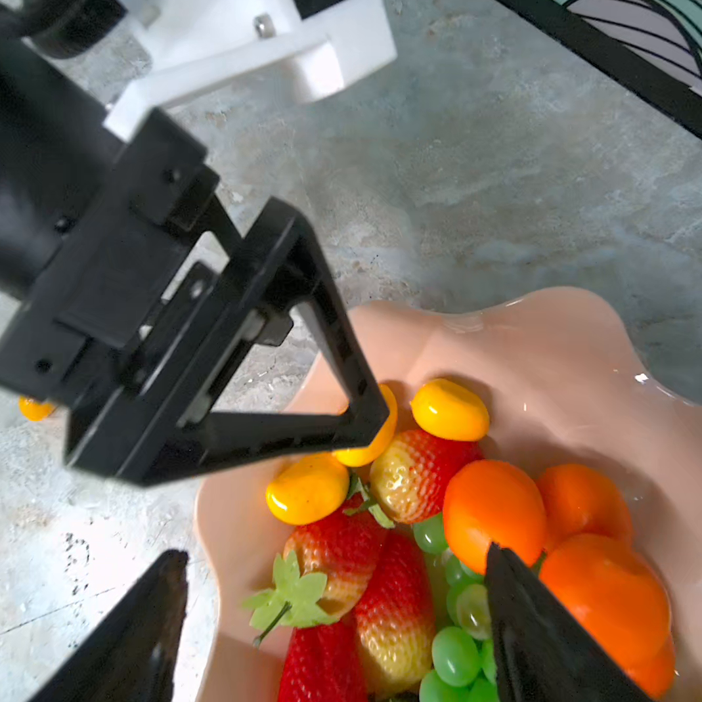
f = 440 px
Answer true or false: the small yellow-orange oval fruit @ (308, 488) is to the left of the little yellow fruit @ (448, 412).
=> true
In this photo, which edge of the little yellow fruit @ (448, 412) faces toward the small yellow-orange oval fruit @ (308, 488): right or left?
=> left
